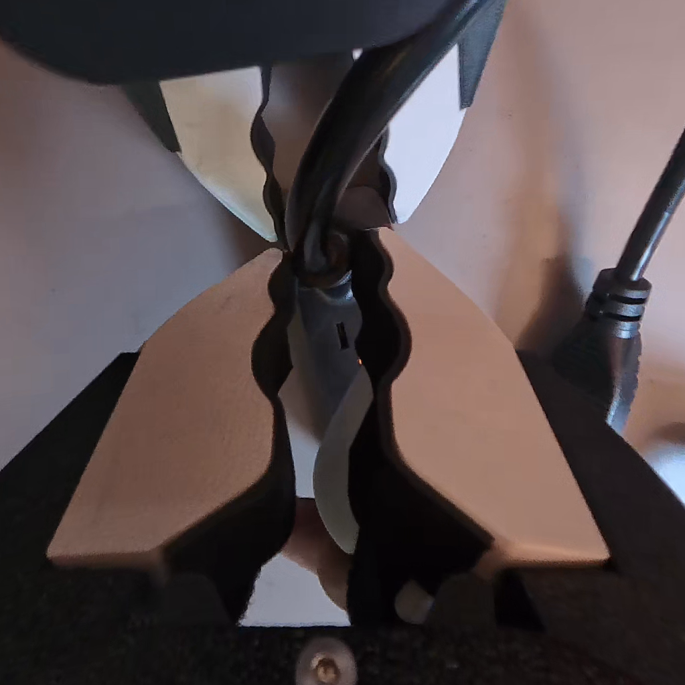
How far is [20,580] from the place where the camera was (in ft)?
0.205

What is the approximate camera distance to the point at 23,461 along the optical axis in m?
0.075

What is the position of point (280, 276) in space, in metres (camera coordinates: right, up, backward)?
(-0.013, 0.015, -0.113)

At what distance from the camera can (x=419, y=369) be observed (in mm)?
89

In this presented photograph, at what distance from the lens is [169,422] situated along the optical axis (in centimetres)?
8.0

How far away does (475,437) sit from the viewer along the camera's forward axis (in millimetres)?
78

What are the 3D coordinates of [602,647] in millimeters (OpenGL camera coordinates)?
(26, -29, -58)

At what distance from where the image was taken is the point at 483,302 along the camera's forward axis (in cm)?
21.0

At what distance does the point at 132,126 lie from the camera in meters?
0.198

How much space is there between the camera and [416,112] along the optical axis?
0.474 ft

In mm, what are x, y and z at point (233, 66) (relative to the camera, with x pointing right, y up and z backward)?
(-10, 26, -47)

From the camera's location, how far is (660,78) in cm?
18.1
